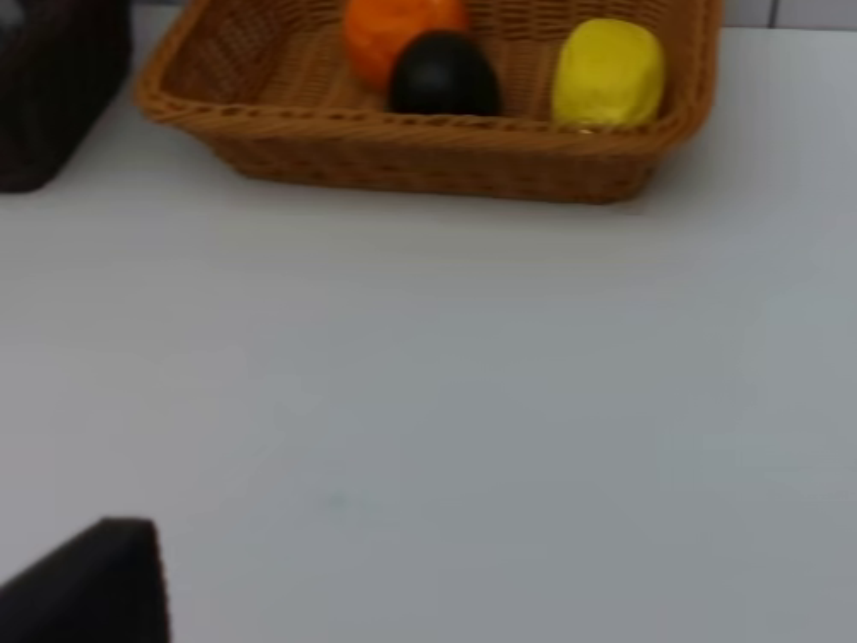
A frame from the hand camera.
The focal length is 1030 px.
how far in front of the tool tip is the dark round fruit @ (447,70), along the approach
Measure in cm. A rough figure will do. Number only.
42
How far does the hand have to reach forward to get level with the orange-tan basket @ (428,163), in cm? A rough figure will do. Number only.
41
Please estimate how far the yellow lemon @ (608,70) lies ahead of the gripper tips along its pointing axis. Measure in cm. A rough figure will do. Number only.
42
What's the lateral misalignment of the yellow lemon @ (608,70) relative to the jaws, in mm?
right: 28
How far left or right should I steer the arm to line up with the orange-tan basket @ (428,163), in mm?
left: 63
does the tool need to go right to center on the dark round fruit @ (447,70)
Nope.
